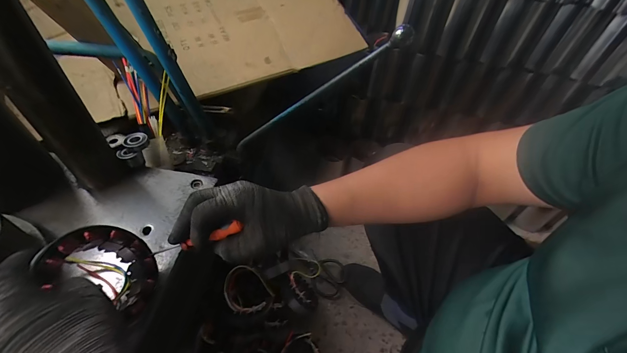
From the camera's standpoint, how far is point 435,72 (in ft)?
2.96

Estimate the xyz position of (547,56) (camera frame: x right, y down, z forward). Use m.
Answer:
(0.666, -0.340, 0.800)

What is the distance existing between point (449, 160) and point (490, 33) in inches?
25.88

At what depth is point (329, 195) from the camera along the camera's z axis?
348mm

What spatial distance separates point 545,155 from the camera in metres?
0.30

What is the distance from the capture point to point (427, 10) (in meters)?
0.78

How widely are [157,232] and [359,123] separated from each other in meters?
0.85

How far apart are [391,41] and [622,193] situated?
0.933 ft

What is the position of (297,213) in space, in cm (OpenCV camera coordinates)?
(-1.8, 4.3, 33.0)

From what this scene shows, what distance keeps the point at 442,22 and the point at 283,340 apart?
37.56 inches

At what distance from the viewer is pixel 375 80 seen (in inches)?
34.63

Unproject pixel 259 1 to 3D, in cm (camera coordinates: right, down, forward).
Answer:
(-15.8, -51.4, 82.8)

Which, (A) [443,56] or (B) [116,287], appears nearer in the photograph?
(B) [116,287]

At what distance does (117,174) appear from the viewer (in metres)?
0.47

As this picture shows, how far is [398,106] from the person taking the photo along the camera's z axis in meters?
1.04

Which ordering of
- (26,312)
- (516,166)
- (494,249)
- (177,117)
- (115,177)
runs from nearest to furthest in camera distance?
(26,312) < (516,166) < (494,249) < (115,177) < (177,117)

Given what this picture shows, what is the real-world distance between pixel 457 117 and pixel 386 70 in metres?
0.32

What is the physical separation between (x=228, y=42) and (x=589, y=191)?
77.3 cm

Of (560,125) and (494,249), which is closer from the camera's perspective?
(560,125)

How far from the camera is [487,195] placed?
0.36 metres

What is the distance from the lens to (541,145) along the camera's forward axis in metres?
0.30

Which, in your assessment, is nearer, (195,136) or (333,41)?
(195,136)

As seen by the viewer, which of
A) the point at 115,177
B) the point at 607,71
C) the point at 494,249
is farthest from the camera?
the point at 607,71
